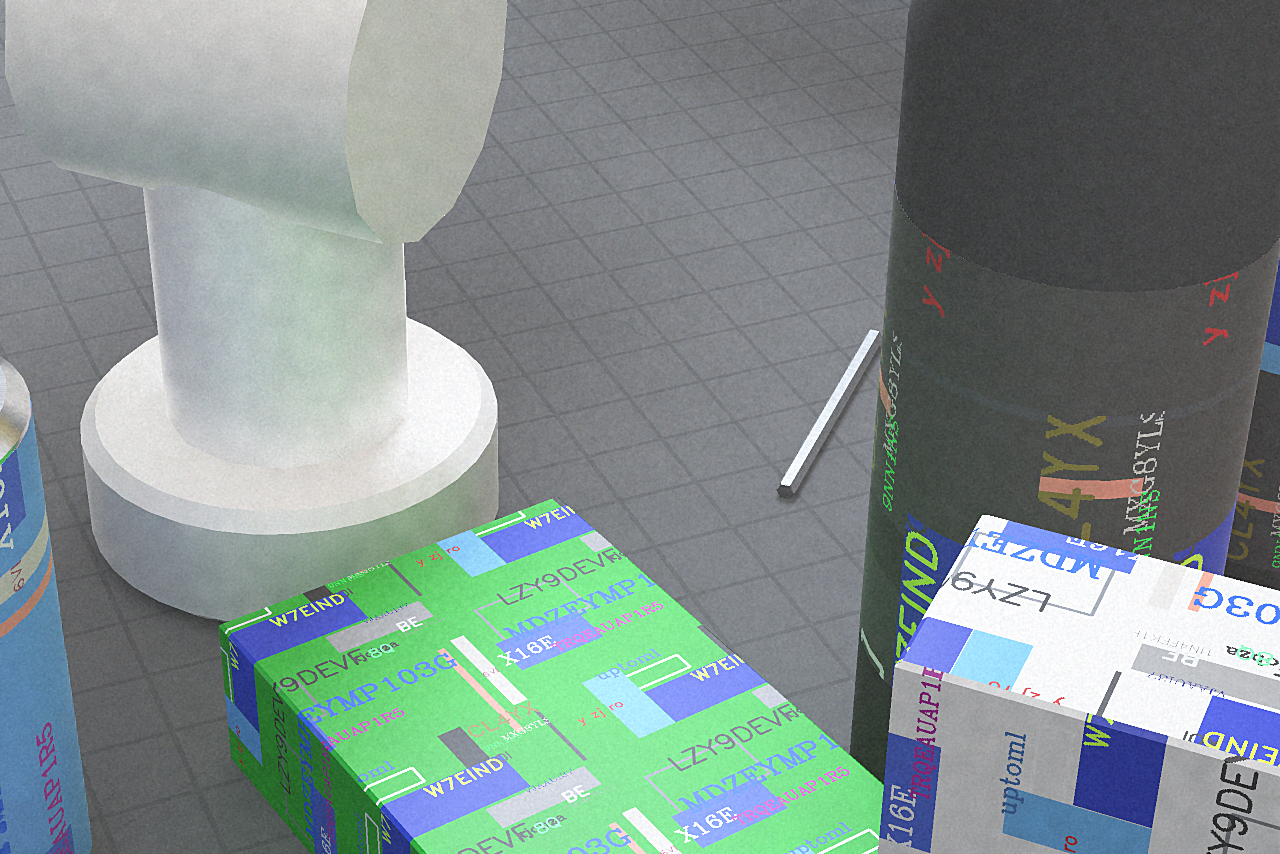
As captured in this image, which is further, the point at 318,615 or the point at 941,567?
the point at 318,615

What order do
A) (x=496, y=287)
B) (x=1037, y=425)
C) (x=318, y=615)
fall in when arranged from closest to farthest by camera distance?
(x=1037, y=425)
(x=318, y=615)
(x=496, y=287)

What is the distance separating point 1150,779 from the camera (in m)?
0.335

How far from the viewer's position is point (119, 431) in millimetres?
635

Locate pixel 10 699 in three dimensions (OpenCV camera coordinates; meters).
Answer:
(-0.123, 0.053, 0.503)

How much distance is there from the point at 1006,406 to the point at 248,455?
211mm

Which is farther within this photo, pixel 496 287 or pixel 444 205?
pixel 496 287

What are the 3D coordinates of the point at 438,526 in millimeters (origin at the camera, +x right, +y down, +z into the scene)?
(-49, 24, 628)

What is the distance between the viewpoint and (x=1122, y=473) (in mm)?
496

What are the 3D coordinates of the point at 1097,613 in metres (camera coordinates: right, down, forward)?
(0.063, 0.026, 0.353)

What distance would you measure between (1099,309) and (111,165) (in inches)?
9.40

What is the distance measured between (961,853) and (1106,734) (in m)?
0.033

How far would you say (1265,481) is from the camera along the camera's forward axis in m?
0.604

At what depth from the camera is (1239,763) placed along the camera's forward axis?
1.076ft

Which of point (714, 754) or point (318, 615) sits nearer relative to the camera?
point (714, 754)

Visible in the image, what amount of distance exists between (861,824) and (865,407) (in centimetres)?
21.8

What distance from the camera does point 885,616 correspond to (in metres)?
0.543

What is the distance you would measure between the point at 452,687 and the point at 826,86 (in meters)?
0.388

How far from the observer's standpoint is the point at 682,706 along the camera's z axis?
54.3 cm

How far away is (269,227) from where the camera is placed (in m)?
0.586

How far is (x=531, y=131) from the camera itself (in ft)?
2.783

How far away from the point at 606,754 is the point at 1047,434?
11.4cm

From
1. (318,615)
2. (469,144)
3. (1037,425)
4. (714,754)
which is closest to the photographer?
(1037,425)
